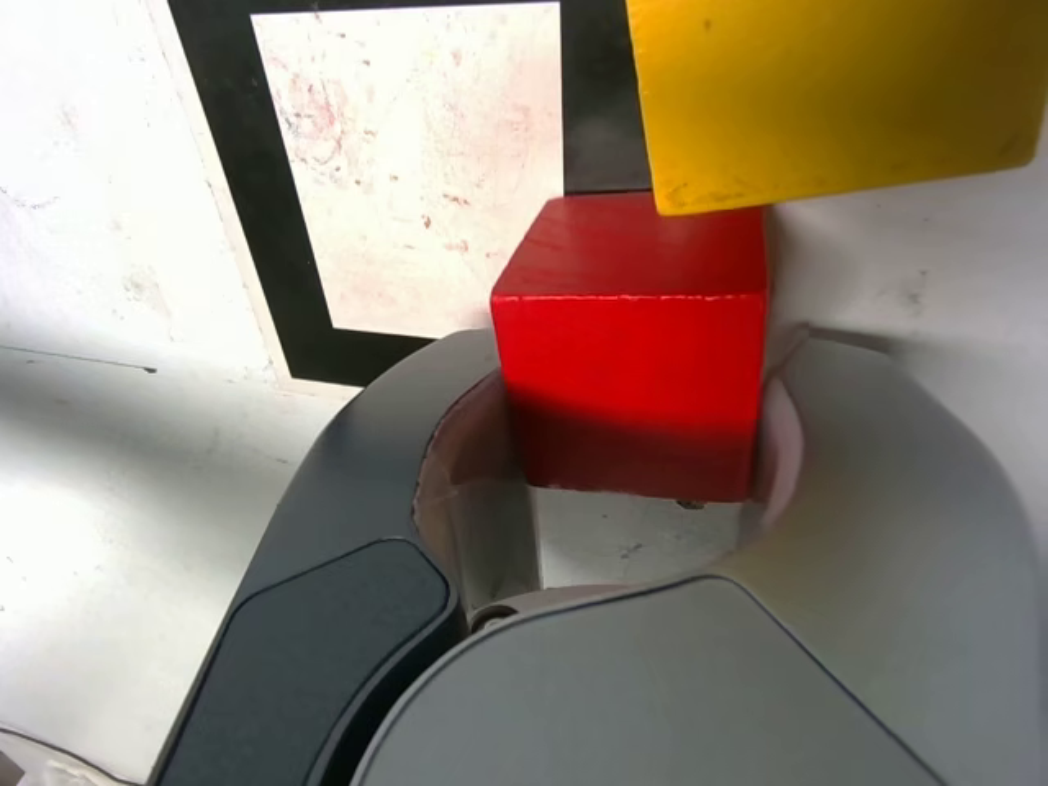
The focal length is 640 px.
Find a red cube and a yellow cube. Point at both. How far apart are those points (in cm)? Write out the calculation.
Red cube: at (632, 352), depth ~ 9.5 cm
Yellow cube: at (819, 90), depth ~ 7.1 cm
Offset across the image ~ 3.2 cm
Depth offset = 9.5 - 7.1 = 2.4 cm
Total distance = sqrt(offset across the image**2 + depth offset**2) = sqrt(3.2**2 + 2.4**2) = 4.0 cm
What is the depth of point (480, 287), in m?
0.145
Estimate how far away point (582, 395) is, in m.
0.102
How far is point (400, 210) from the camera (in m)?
0.139
